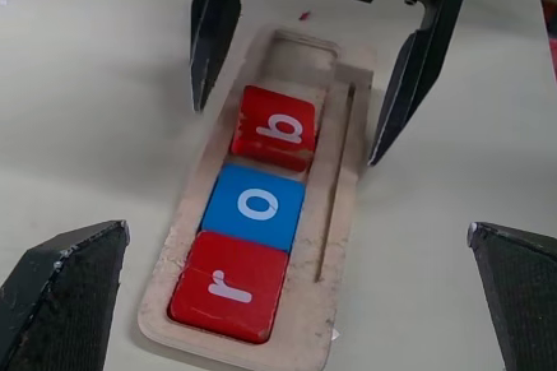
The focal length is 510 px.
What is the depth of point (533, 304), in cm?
8.0
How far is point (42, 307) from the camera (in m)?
0.066
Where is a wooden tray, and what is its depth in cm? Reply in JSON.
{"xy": [292, 64], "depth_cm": 22.3}
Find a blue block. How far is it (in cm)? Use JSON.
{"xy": [255, 207], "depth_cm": 16.4}
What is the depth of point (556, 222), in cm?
18.5
